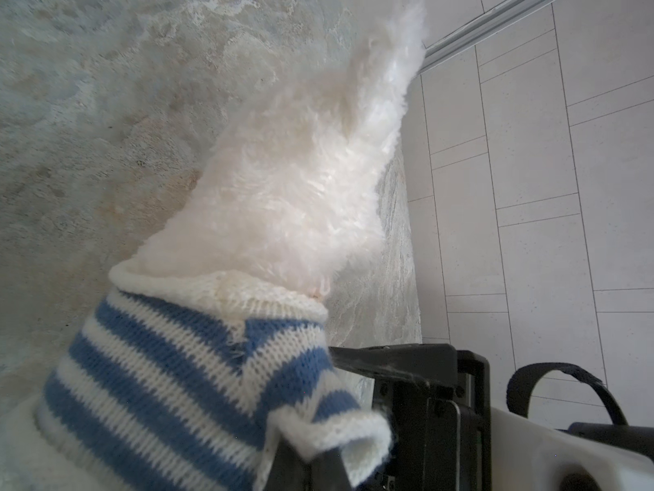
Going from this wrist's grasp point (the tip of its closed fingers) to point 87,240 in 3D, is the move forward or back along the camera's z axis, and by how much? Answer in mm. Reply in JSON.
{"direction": "forward", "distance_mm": 85}

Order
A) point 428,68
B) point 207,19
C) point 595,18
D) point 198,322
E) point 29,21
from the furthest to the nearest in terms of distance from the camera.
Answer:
point 428,68, point 595,18, point 207,19, point 29,21, point 198,322

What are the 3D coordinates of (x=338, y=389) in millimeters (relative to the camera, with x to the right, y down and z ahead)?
(3, 40, 79)

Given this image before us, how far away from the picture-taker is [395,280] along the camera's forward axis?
0.575 meters

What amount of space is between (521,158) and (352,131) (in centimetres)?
67.0

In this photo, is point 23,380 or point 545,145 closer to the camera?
point 23,380

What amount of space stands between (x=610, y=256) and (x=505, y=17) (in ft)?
1.640

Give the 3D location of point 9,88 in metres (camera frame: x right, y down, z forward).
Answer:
(-0.194, -0.090, 0.158)

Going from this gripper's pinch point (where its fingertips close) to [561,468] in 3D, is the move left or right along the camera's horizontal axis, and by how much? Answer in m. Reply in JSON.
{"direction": "right", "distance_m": 0.091}

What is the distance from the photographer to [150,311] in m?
0.081

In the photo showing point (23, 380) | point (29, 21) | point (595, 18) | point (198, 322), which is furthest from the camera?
point (595, 18)

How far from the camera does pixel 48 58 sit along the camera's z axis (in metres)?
0.175

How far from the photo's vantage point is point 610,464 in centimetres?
8.7

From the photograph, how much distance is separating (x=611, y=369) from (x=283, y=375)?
0.719 m

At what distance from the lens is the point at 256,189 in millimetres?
104

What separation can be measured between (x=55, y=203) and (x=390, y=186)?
55.6cm

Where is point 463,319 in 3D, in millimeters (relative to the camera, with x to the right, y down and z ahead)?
(321, 169, 671)

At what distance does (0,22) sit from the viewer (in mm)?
159

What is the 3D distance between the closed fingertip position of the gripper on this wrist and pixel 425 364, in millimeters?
77

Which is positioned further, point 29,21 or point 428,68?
point 428,68

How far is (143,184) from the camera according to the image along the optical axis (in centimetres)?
21.0

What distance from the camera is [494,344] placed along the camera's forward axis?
0.632 metres

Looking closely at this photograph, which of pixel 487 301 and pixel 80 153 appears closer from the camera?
pixel 80 153

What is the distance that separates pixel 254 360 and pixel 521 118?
75.3 centimetres

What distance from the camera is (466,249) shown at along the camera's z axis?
676mm

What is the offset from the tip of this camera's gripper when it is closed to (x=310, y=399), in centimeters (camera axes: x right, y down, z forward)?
(0.3, -1.6, -1.7)

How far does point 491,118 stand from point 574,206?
24.0cm
